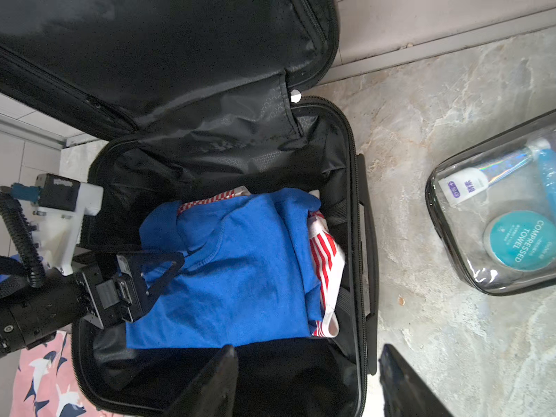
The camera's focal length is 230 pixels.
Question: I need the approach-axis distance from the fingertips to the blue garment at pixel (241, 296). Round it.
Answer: 6 in

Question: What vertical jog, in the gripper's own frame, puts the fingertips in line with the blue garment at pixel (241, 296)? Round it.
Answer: down by 5 in

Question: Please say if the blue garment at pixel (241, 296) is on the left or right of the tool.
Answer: left

